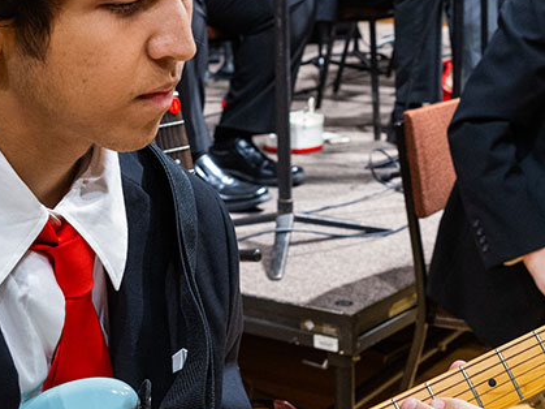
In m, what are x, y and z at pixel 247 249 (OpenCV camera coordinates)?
(-0.06, 0.12, 3.32)

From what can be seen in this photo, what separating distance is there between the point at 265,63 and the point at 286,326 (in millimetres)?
1207

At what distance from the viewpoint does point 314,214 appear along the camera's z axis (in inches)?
150

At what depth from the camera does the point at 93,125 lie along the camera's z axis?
1.13m

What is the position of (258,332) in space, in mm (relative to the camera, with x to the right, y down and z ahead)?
(-33, 305, 3034)

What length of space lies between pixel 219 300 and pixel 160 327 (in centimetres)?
9

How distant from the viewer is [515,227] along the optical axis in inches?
93.9

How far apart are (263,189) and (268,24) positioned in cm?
51

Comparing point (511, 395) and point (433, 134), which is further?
point (433, 134)

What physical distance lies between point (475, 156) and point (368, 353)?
114 cm

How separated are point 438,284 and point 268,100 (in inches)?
56.5

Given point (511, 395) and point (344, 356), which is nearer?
point (511, 395)

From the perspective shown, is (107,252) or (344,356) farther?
(344,356)

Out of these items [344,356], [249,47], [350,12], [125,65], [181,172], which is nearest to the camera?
[125,65]

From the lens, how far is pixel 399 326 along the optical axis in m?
3.12

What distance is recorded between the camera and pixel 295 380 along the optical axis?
10.7 feet

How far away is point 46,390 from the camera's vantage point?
1.23 meters

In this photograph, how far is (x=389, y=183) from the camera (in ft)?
14.1

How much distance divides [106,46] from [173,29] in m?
0.06

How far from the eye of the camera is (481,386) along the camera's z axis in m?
1.54

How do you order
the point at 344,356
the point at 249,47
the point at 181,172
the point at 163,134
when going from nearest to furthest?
1. the point at 181,172
2. the point at 163,134
3. the point at 344,356
4. the point at 249,47

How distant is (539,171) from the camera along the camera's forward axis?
98.3 inches

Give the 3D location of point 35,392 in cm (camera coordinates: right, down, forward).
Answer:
(-23, 18, 122)
